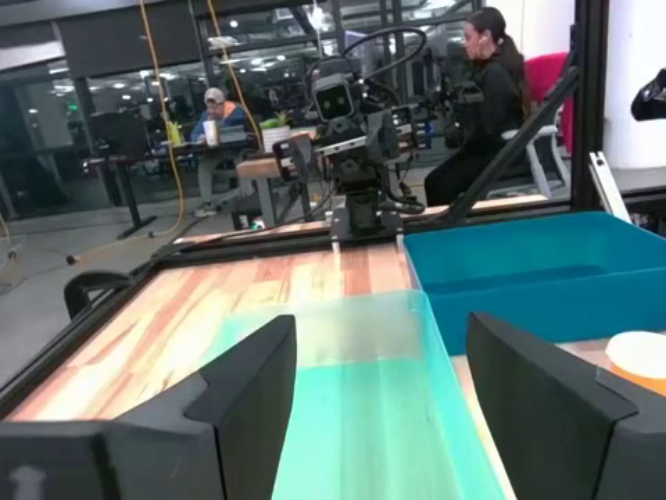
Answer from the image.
What's the camera's distance to the spot at (46, 302)?
A: 490 centimetres
B: 307 centimetres
C: 783 centimetres
Answer: B
What's the camera's distance to the spot at (261, 310)?
A: 25 centimetres
B: 43 centimetres
Answer: B
What's the camera's distance to the spot at (229, 35)?
A: 787 centimetres
B: 181 centimetres
C: 377 centimetres
Answer: C
What's the camera's distance to the spot at (616, 92)?
A: 150 centimetres
B: 319 centimetres
C: 1455 centimetres
D: 682 centimetres
Answer: B
What's the camera's distance to the spot at (89, 407)?
A: 423 centimetres
B: 91 centimetres
C: 196 centimetres
D: 42 centimetres
Answer: D
What's the camera's distance to the spot at (651, 285)?
A: 23 centimetres
B: 40 centimetres
Answer: B
How far does the camera sit from the spot at (385, 342)?
A: 89 centimetres
B: 183 centimetres
C: 43 centimetres
Answer: C
What is the Euclidean distance between the spot at (385, 342) and the spot at (229, 35)?
A: 846 centimetres
B: 578 centimetres
C: 394 centimetres
D: 1239 centimetres
Answer: C
